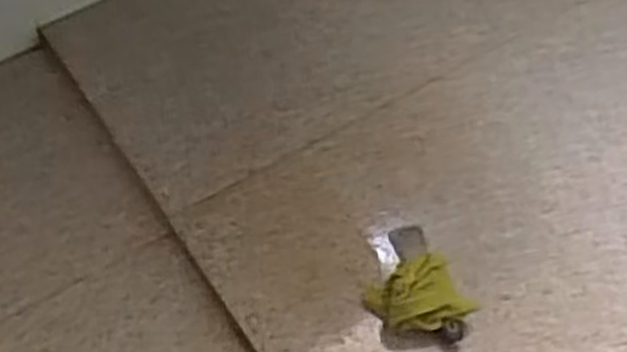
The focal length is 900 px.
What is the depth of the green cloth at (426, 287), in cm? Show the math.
Edges: (370, 313), (448, 262)
Physical size ≈ 12.1 cm
Size in pixels = √((448 - 370)² + (313 - 262)²) = 93 px
Depth = focal length × physical size / size in pixels = 900 × 12.1 / 93 = 117.1 cm
